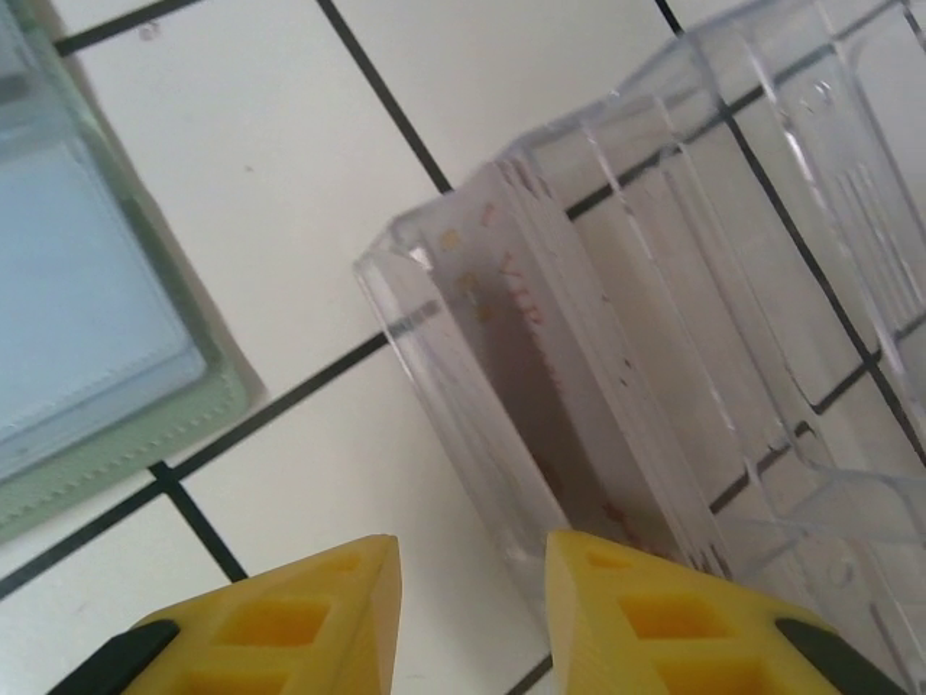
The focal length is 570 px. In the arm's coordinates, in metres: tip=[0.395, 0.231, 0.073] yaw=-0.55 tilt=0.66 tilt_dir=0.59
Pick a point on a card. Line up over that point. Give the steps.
Card: pixel (556, 391)
Going straight down, the gripper lands at: (404, 515)
Error right in the picture ~ 0.022 m
Error up in the picture ~ 0.030 m
Picture right, in the arm's axes = (cos(yaw), sin(yaw)) = (cos(-0.55), sin(-0.55)) = (0.853, -0.523)
Picture up, in the arm's axes = (-sin(yaw), cos(yaw)) = (0.523, 0.853)
Move = error right * picture right + error up * picture up = 0.022 * (0.853, -0.523) + 0.030 * (0.523, 0.853) = (0.034, 0.014) m
New position = tip + move = (0.395, 0.231) + (0.034, 0.014) = (0.429, 0.245) m
Distance to move = sqrt(0.034**2 + 0.014**2) = 0.037 m
Lined up already (within 0.02 m)? 0.037 >= 0.02, so no
